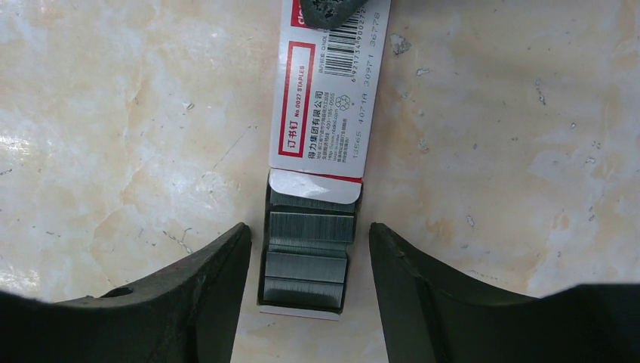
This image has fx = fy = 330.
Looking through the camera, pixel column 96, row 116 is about fourteen centimetres away.
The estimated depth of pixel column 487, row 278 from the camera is sixteen centimetres.
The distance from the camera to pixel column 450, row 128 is fourteen centimetres.
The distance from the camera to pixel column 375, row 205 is fifteen centimetres.
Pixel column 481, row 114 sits fourteen centimetres from the camera.
